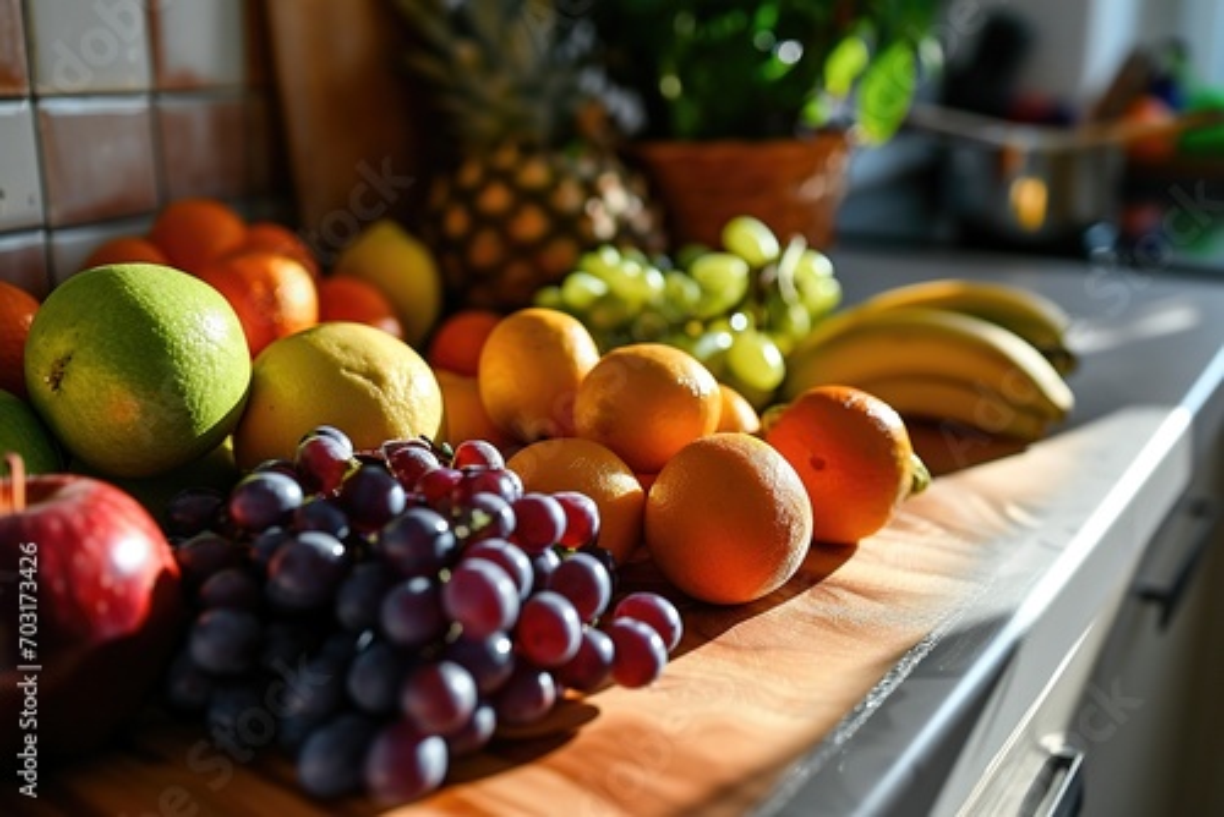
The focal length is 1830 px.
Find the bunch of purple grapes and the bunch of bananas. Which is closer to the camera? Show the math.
Bunch of purple grapes: pixel (397, 612), depth ~ 68.0 cm
Bunch of bananas: pixel (948, 355), depth ~ 101.4 cm
Compare the depths: 68.0 < 101.4
Closer to the camera: bunch of purple grapes
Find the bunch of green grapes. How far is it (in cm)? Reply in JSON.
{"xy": [708, 302], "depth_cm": 101.1}
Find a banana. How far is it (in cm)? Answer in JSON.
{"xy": [926, 355], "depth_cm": 101.8}
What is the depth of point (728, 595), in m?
0.795
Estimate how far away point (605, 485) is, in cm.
80.7
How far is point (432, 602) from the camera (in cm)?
68.4
